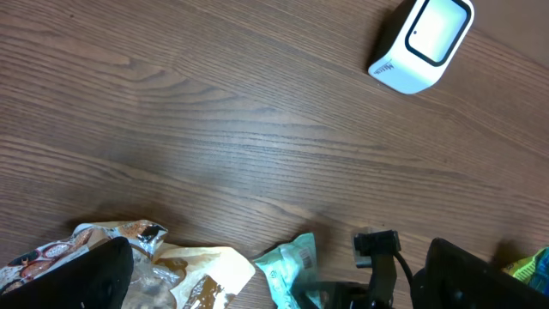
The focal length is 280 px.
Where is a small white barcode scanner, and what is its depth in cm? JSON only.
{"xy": [427, 25], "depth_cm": 36.3}
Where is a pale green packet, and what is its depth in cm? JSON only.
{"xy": [286, 264], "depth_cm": 35.1}
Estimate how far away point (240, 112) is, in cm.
36.6
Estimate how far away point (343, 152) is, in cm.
41.0
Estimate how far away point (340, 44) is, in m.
0.41
